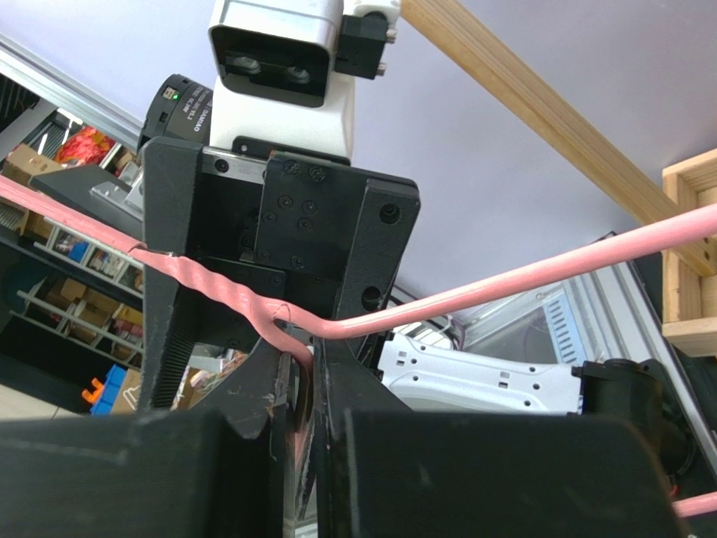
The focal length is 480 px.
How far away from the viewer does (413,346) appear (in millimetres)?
525

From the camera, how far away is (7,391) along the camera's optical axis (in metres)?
3.161

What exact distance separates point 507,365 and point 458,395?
0.061 metres

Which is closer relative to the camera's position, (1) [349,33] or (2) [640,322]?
(1) [349,33]

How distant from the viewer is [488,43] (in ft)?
1.426

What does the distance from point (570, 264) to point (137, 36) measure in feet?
2.009

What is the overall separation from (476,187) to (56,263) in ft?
13.944

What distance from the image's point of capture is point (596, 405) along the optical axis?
1.526ft

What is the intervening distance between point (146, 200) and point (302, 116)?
69 mm

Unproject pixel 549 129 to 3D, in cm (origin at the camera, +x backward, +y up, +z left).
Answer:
(-46.6, 13.0, -17.6)

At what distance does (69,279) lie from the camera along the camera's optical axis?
394.2cm

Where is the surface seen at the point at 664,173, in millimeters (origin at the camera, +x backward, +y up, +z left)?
(-657, 122, -390)

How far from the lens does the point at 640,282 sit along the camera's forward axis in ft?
2.207

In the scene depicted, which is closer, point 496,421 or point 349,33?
point 496,421

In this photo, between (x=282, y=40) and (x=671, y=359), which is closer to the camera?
(x=282, y=40)

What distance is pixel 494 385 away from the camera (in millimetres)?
483

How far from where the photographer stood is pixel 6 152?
12.473ft

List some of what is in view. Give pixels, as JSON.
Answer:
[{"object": "wire", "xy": [466, 294]}]
